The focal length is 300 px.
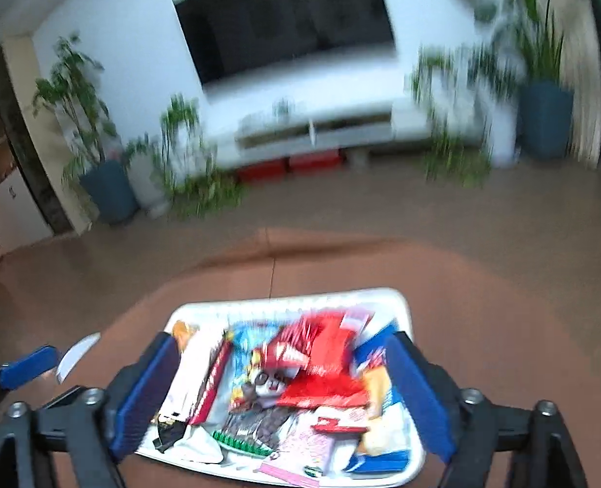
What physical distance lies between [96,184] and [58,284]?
0.845 m

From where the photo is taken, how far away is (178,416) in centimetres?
22.4

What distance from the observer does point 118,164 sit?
6.450 feet

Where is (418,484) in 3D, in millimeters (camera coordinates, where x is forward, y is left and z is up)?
(164, -97, -185)

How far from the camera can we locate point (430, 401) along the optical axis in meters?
0.073

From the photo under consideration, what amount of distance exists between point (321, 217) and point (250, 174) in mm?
796

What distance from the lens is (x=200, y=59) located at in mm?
1718

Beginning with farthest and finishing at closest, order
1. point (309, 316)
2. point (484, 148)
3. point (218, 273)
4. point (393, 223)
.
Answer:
point (484, 148), point (393, 223), point (218, 273), point (309, 316)

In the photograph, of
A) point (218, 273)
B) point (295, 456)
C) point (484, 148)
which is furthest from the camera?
point (484, 148)

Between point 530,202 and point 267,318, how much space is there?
61.70 inches

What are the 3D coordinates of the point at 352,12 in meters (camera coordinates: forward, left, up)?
(1.493, -0.364, 1.499)

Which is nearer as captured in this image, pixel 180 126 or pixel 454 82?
pixel 454 82

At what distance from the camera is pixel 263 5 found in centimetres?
149.6

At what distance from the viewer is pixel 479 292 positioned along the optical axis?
12.25 inches

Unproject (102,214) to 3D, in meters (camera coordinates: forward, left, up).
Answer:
(2.125, 1.659, 0.267)

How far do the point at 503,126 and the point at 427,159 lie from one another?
615mm

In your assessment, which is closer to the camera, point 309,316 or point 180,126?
point 309,316

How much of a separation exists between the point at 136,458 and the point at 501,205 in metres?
1.616

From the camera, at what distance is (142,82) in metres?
1.797

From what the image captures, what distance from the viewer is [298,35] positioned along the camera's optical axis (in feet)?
5.315

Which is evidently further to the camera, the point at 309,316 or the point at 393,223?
the point at 393,223

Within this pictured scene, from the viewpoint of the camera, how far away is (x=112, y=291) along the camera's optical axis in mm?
1400

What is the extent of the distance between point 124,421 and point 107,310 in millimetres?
1569
